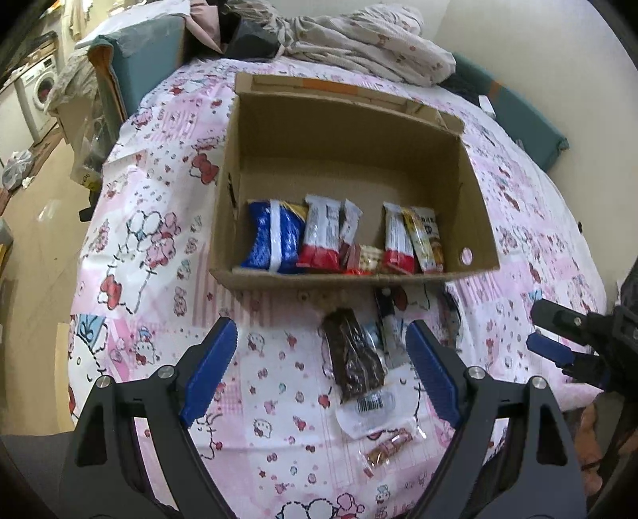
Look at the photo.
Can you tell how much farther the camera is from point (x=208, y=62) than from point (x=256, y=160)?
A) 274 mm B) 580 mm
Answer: A
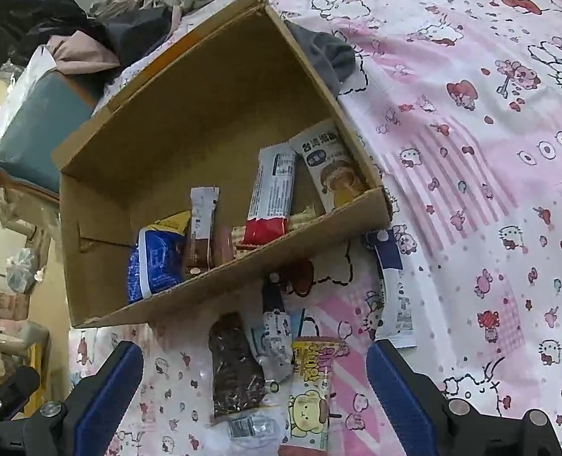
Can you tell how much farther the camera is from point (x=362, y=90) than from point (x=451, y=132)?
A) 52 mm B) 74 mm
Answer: B
